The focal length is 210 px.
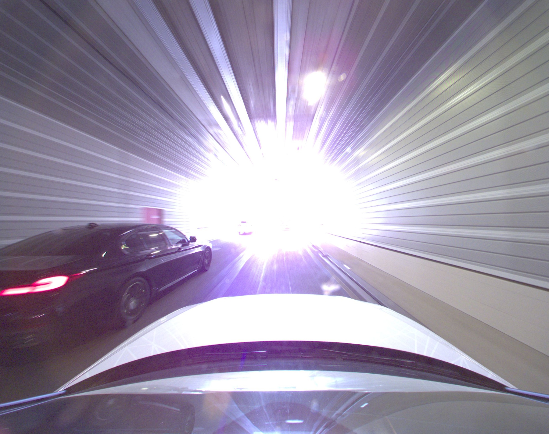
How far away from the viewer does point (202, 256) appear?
5.64 meters

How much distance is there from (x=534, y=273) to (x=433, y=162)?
83.0 inches

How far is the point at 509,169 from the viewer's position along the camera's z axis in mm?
2474

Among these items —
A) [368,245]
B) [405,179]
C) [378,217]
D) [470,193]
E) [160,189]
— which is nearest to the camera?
[470,193]

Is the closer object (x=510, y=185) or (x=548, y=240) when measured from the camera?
(x=548, y=240)

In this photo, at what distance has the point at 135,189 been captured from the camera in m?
8.20

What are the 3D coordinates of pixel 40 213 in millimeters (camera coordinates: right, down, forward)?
(-5781, -43, 5003)

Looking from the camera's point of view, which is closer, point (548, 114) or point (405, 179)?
point (548, 114)

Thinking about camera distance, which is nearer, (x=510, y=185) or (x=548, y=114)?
(x=548, y=114)

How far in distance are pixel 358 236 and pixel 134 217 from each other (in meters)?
8.60

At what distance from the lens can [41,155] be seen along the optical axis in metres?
5.03

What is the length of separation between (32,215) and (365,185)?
28.8 feet

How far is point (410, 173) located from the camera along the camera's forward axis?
429cm

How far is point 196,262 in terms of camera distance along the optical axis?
5474 millimetres

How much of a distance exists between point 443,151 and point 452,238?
1.43m

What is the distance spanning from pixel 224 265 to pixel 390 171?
5.43 m

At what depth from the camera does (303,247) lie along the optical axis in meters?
10.4

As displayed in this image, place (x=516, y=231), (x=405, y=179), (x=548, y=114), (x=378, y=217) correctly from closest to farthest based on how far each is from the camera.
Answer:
(x=548, y=114), (x=516, y=231), (x=405, y=179), (x=378, y=217)

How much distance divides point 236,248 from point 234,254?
1.57 m

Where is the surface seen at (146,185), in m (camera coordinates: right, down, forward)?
(-5.71, -1.31, 8.91)

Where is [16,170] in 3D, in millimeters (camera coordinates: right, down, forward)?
(-5802, -1000, 4545)

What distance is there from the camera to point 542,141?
2.14 metres

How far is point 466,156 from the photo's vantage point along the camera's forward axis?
3029 millimetres
